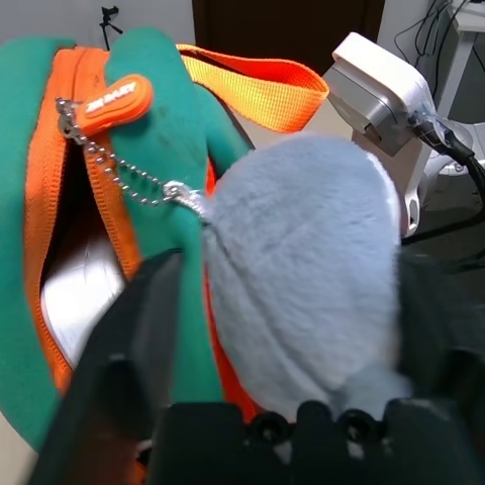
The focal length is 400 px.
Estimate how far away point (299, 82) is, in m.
0.165
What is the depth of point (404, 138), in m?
0.186
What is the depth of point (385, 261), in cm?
9.8
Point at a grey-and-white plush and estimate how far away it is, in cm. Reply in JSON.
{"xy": [304, 263], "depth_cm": 9.8}
